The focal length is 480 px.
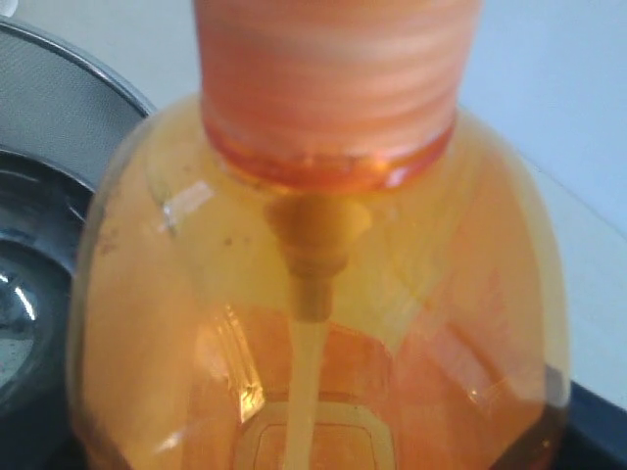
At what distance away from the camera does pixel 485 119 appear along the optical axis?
16.95 inches

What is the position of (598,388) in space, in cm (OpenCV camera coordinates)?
(21.6, 13.1, 36.7)

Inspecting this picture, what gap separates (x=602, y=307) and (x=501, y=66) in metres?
0.220

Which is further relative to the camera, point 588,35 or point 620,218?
point 620,218

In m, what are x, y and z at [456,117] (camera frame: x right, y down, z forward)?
(0.130, -0.088, 0.438)

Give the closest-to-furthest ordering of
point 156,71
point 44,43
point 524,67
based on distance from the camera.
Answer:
1. point 44,43
2. point 156,71
3. point 524,67

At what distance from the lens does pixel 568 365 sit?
0.365 m

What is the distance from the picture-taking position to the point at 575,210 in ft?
1.469

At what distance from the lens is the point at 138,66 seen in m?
0.327

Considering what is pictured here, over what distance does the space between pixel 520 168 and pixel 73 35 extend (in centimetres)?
37.3

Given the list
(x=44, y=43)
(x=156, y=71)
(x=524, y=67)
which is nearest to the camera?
(x=44, y=43)

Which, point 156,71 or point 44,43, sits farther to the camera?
point 156,71

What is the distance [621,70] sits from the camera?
0.352 m

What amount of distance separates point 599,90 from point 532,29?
69 mm

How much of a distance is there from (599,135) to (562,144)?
2.7cm

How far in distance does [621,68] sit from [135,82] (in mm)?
341

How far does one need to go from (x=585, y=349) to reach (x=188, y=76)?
36.3 cm

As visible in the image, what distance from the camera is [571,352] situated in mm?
373

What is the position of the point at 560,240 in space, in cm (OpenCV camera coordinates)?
(21.9, 2.3, 42.9)

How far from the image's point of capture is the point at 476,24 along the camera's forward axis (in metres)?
0.383

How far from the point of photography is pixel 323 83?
1.287ft

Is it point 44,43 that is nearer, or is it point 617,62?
point 44,43

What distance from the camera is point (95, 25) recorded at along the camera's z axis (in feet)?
1.070
